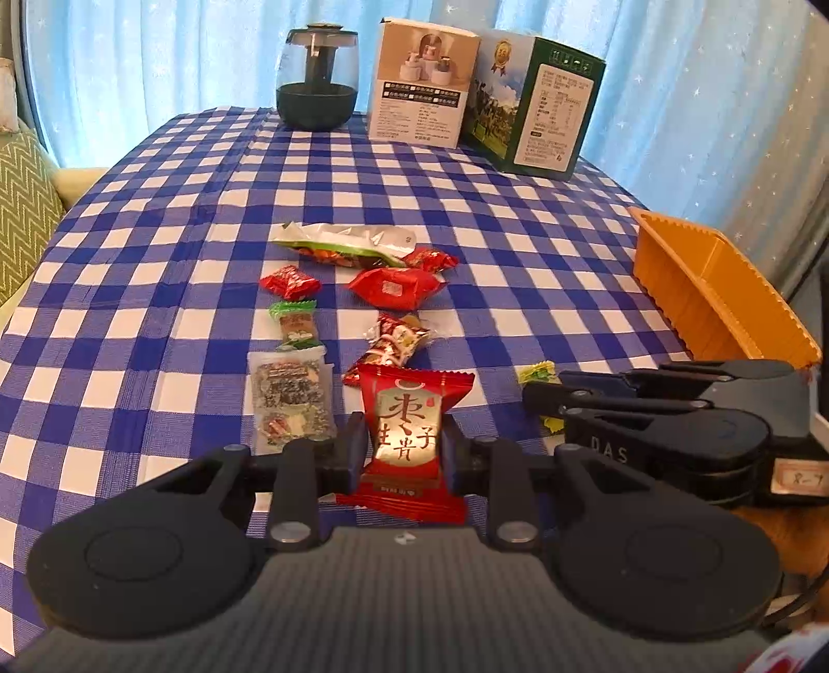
If a printer prints this photo starting from its top edge, which of the red date snack packet at (410, 430) or the green-ended candy at (297, 324) gets printed first? Answer in JSON.
Answer: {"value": "the green-ended candy"}
Using a camera frame where z increases straight out from the lens, is the z value of the red date snack packet at (410, 430) smaller than that of the small red candy at (290, 282)? Answer in JSON.
Answer: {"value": "yes"}
Which half of a non-mirrored copy of this photo contains the small red candy at (290, 282), right or left? Answer in JSON.
Answer: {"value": "left"}
If this image were projected onto a see-through screen, is the small red candy at (290, 282) on the left or right for viewers behind the screen? Answer in JSON.
Answer: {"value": "right"}
Suppose the green box at (539, 104) gets nudged to the right in the picture; would it end up more centred? Answer in JSON.
Answer: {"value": "no"}
If this scene were split into depth-ordered layers for compositing, would the layer for the plump red packet at (397, 288) sit above the layer for the red date snack packet at (410, 430)? Answer in JSON.
Answer: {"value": "no"}
